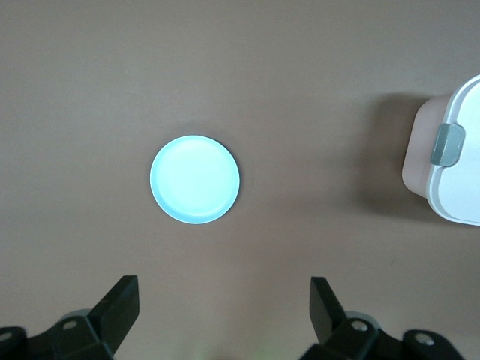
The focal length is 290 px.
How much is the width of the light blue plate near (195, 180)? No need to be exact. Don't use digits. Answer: nineteen centimetres
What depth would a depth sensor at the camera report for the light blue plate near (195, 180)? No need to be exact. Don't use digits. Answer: sixty-two centimetres
